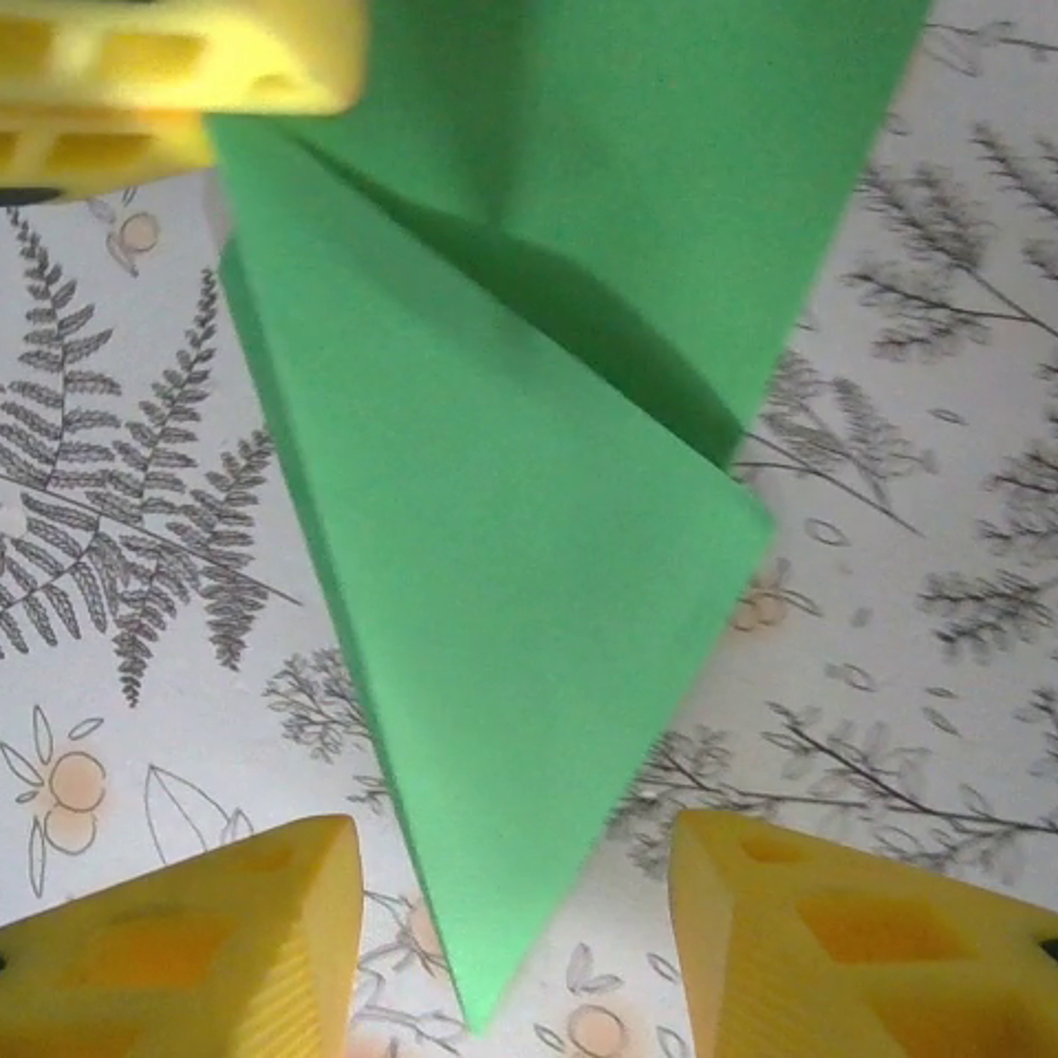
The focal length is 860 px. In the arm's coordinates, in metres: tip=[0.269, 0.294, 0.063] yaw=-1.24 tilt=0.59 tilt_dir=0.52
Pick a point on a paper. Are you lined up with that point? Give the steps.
Paper: pixel (536, 563)
Spot straight below the gripper: (549, 791)
Gap right in the image ≈ -0.001 m
Gap up in the image ≈ 0.035 m
Image right, in the arm's axes = (cos(yaw), sin(yaw)) = (cos(-1.24), sin(-1.24)) = (0.325, -0.946)
Image up, in the arm's axes = (-sin(yaw), cos(yaw)) = (0.946, 0.325)
Move = gap right * image right + gap up * image up = -0.001 * (0.325, -0.946) + 0.035 * (0.946, 0.325) = (0.033, 0.012) m
New position = tip + move = (0.269, 0.294) + (0.033, 0.012) = (0.302, 0.306) m
Distance to move = sqrt(0.033^2 + 0.012^2) = 0.035 m
Lined up (within 0.02 m)? 0.035 >= 0.02, so no
